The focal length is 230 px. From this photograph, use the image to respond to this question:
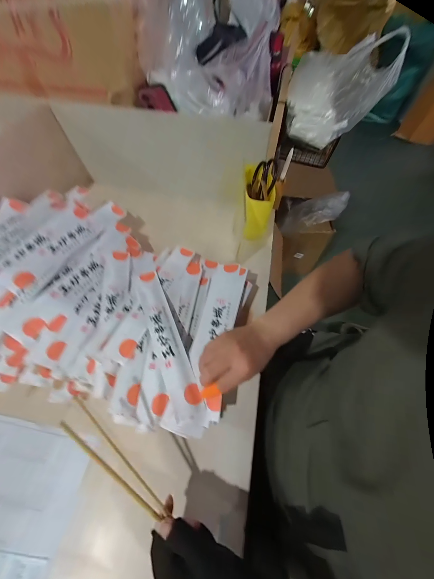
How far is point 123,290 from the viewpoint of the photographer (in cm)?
44.6

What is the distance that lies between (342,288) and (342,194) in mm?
655

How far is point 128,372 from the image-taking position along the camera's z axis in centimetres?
36.2

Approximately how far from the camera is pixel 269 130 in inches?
20.31

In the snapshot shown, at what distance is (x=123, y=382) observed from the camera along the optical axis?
352 mm

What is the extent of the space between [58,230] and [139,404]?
377mm

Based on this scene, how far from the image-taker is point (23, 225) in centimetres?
46.0

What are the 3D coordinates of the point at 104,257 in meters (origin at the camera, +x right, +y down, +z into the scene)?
(-0.231, -0.066, 0.459)

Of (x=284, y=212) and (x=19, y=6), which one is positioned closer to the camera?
(x=19, y=6)

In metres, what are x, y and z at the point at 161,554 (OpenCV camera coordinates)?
(-0.058, 0.277, 0.232)

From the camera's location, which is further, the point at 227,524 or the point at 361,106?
the point at 361,106

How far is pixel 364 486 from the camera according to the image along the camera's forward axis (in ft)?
0.67

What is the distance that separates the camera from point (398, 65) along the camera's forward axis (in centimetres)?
43.6

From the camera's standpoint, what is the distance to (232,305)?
1.345ft

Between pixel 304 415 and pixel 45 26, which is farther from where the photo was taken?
pixel 45 26

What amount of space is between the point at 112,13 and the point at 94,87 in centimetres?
15.6

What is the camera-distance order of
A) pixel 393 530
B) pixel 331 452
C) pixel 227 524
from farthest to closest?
pixel 227 524 > pixel 331 452 > pixel 393 530

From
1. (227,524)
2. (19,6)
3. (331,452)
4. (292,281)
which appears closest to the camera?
(331,452)

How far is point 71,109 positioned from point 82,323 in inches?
20.21

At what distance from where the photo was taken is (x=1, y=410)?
37.2 centimetres

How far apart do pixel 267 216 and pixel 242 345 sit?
317 mm

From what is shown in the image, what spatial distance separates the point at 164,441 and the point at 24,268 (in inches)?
15.22

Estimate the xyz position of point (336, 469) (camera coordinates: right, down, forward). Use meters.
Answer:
(0.124, 0.186, 0.231)
